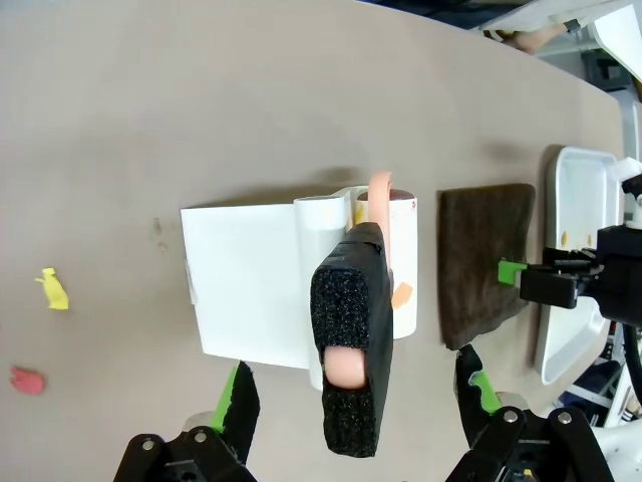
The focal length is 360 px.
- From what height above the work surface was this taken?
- 0.246 m
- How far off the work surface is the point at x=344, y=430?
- 0.148 m
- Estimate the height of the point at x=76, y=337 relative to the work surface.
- 0.000 m
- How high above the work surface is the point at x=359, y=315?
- 0.151 m
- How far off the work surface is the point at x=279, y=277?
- 0.056 m
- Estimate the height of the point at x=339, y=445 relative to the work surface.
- 0.146 m
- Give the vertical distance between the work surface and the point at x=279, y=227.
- 0.057 m
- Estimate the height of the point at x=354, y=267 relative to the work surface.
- 0.148 m
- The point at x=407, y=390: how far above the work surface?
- 0.000 m
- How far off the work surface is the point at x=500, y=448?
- 0.209 m
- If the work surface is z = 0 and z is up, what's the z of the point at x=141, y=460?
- 0.168 m
